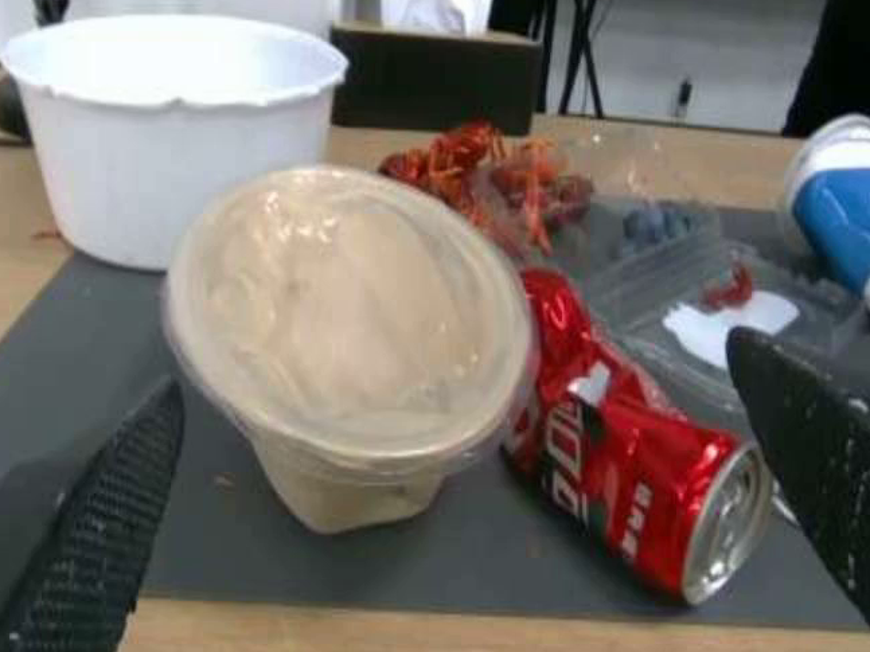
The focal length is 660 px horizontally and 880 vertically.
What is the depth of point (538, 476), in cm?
27.9
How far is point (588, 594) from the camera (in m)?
0.247
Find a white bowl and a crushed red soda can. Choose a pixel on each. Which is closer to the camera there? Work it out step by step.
White bowl: pixel (156, 110), depth ≈ 36.3 cm
Crushed red soda can: pixel (673, 494), depth ≈ 22.9 cm
Comparison: 22.9 < 36.3
Answer: crushed red soda can
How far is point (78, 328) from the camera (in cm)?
36.4
